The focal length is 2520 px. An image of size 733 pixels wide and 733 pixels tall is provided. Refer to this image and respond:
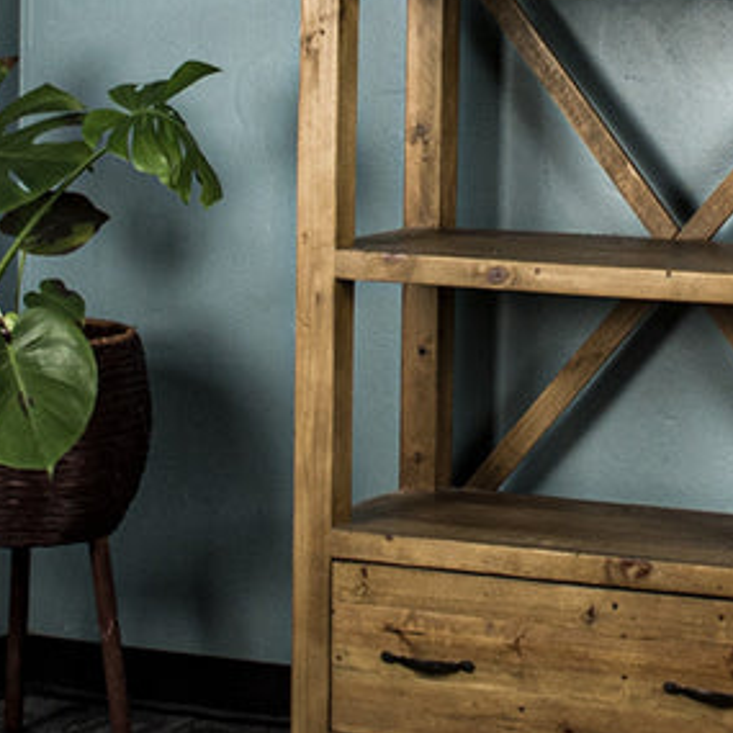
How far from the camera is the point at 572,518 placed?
390 centimetres

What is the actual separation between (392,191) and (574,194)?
329 millimetres

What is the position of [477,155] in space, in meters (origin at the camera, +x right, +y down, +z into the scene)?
(0.18, -0.35, 4.17)

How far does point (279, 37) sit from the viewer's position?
430cm

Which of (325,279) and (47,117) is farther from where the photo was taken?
(47,117)

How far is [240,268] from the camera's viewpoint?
439cm

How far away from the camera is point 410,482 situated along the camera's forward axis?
415 cm

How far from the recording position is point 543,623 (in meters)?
3.66

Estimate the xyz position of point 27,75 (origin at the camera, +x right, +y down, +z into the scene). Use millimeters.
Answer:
(-606, -520, 4521)

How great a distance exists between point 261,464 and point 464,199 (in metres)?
0.61

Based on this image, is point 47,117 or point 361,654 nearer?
point 361,654

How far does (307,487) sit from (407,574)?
21cm

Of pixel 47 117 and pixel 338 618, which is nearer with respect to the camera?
pixel 338 618

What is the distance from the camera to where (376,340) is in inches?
169

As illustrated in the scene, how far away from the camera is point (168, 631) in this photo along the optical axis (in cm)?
451

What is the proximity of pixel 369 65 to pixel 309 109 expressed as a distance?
50 centimetres

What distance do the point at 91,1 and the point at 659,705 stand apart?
5.50 ft

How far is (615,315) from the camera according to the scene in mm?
4040

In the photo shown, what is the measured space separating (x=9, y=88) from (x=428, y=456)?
3.40 ft

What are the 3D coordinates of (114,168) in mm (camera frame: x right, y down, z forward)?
(-443, -349, 4451)

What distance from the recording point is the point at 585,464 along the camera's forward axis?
13.6ft
